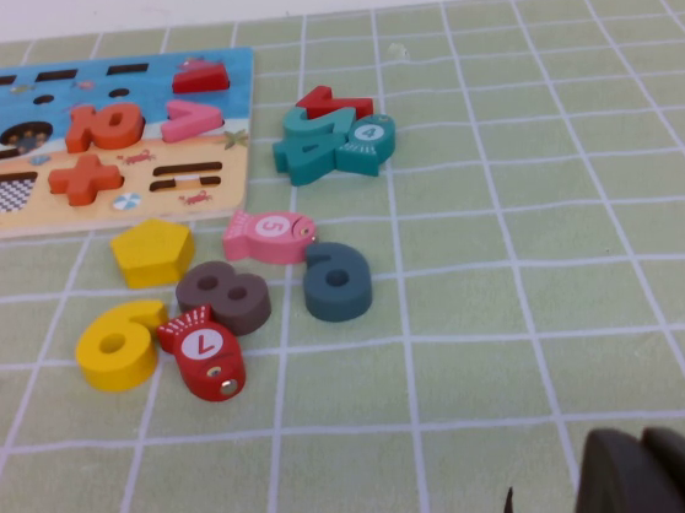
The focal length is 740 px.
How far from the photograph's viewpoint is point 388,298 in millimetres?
301

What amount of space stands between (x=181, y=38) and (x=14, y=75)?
105 mm

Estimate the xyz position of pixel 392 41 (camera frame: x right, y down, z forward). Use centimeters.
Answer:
(3.1, -13.3, 46.5)

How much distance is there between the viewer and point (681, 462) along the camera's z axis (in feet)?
0.33

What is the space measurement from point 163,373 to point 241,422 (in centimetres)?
4.0

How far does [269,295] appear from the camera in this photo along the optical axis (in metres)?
0.31

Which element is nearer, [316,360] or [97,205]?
[316,360]

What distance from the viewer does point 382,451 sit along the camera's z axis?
0.25 metres

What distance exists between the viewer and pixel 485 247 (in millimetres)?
321

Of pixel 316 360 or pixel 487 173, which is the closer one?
pixel 316 360

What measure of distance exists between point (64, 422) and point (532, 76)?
305 mm

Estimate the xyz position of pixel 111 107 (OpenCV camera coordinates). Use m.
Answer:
(-0.126, -0.081, 0.407)

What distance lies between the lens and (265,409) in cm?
26.4

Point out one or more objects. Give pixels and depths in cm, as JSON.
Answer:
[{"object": "yellow pentagon", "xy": [151, 250], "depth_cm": 31.6}]

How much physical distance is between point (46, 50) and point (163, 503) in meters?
0.36

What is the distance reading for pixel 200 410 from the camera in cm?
26.6

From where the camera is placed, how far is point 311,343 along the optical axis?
0.938 feet
